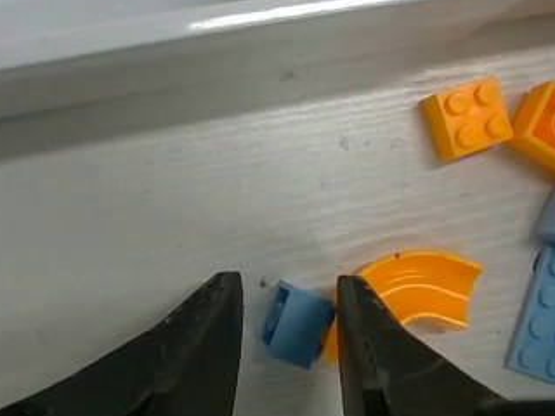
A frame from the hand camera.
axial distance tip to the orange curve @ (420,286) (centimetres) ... 0.6
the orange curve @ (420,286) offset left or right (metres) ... right: 0.028
